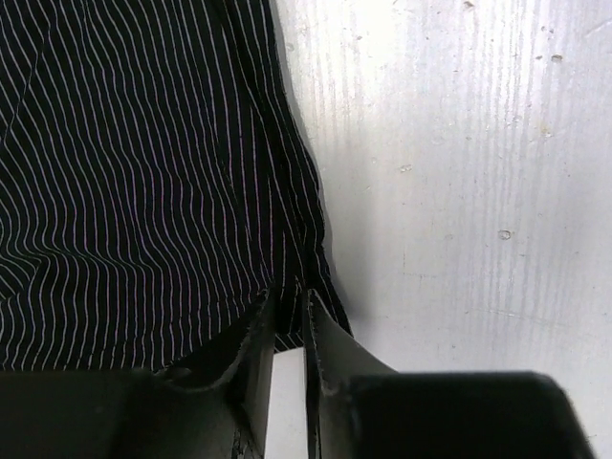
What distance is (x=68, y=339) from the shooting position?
0.19m

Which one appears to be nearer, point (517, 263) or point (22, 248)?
point (517, 263)

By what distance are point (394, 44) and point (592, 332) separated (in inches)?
5.41

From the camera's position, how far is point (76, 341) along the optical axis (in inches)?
7.64

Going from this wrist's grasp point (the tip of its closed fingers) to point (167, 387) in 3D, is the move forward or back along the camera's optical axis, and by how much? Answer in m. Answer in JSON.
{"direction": "back", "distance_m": 0.109}

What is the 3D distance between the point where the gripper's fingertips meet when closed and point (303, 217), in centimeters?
3.3

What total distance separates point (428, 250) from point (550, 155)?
57 mm

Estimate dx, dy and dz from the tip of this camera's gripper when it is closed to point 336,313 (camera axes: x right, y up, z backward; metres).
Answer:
(0.019, -0.012, -0.019)

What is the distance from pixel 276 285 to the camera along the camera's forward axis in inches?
6.60

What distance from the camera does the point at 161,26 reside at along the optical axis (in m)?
0.15

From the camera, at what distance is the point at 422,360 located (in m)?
0.17

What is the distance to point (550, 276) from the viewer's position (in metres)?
0.15

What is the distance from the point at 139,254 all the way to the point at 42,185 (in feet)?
0.19

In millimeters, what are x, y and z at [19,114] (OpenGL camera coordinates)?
(-137, 55, -173)

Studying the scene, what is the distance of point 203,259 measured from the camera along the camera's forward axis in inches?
6.72

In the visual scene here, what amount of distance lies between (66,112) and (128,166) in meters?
0.04

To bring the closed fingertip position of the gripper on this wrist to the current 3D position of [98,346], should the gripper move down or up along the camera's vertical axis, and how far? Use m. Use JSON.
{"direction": "down", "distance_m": 0.035}

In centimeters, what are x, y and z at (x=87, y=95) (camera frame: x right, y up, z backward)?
(-10.0, 6.1, -16.4)

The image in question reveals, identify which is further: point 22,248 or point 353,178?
point 22,248

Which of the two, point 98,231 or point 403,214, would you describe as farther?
point 98,231

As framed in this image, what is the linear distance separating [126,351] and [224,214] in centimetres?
9.3

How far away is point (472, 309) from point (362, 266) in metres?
0.05

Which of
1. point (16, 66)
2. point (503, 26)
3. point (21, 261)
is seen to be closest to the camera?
point (503, 26)

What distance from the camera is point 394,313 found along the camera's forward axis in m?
0.16

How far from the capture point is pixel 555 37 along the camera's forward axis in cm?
12.9

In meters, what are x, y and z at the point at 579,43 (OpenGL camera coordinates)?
(0.093, 0.065, -0.127)

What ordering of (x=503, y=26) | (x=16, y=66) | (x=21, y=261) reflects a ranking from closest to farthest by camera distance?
1. (x=503, y=26)
2. (x=16, y=66)
3. (x=21, y=261)
